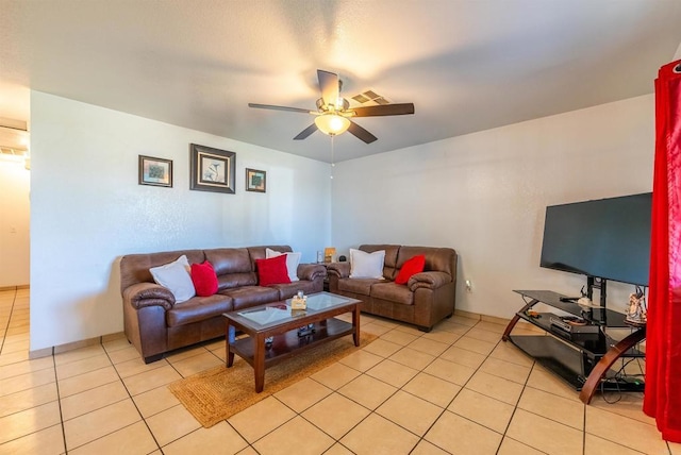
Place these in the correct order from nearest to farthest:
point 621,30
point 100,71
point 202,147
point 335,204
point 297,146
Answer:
point 621,30
point 100,71
point 202,147
point 297,146
point 335,204

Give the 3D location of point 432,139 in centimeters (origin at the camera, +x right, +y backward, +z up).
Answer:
(135, -414, 129)

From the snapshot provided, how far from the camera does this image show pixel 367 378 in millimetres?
2326

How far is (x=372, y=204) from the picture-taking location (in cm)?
501

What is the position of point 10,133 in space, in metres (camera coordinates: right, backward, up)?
(-4.38, -3.73, 1.25)

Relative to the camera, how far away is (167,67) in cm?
228

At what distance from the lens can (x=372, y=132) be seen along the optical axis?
381 cm

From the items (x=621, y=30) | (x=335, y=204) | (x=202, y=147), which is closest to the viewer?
(x=621, y=30)

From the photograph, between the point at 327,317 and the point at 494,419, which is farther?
the point at 327,317

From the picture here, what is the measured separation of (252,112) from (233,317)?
7.17 ft

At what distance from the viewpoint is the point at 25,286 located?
5285 mm

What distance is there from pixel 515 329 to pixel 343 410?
2605 millimetres

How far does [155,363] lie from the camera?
8.45ft

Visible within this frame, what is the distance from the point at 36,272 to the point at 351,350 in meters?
3.16

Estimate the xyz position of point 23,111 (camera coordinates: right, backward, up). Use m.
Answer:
(-3.46, -3.08, 1.27)

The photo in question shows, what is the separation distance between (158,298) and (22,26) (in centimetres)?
213

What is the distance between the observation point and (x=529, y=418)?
73.1 inches

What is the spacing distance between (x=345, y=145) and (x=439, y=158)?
57.1 inches

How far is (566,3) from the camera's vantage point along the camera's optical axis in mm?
1604

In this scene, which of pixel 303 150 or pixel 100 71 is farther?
pixel 303 150

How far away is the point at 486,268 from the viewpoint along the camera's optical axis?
3742 millimetres

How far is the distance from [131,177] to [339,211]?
336 centimetres

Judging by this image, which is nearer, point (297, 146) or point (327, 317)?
point (327, 317)
